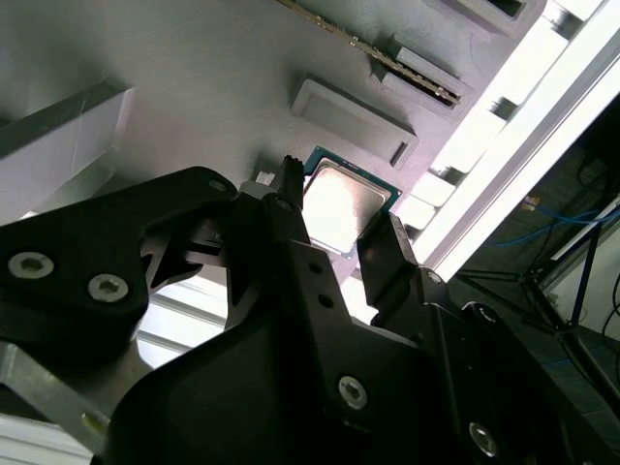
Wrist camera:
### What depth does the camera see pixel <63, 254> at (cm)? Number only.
7.1

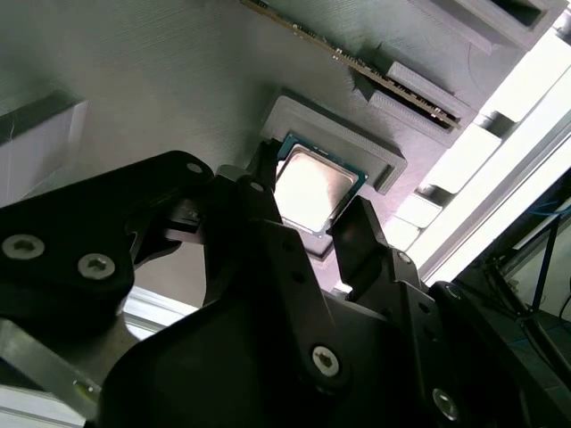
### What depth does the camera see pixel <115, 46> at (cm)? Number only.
13.0

